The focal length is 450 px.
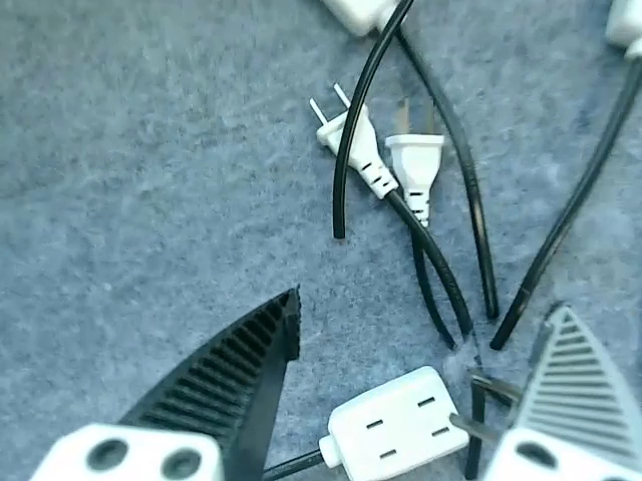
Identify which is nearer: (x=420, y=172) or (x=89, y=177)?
(x=420, y=172)

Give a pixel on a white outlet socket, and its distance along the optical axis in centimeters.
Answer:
(391, 432), 17.4 centimeters

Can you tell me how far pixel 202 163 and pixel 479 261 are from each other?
0.127 metres

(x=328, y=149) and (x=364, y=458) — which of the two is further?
(x=328, y=149)

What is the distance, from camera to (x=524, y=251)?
183 millimetres

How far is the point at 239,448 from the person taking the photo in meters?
0.084

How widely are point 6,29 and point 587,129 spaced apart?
268mm

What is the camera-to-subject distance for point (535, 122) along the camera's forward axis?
0.181m

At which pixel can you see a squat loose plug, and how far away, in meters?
(416, 161), 0.181 meters

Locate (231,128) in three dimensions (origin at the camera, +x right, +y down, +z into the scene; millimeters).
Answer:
(-40, -50, 202)

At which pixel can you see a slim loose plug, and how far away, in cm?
(353, 140), 18.5 cm

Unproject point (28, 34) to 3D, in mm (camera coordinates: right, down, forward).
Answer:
(-141, -100, 217)

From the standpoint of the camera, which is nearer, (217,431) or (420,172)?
(217,431)

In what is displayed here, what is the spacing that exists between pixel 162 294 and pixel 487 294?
0.141 m

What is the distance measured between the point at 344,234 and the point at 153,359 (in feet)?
0.343

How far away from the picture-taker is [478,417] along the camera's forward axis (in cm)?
18.3

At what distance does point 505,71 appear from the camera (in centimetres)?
18.3

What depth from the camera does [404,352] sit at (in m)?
0.191

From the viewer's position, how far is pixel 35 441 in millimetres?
219

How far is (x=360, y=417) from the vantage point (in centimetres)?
17.6
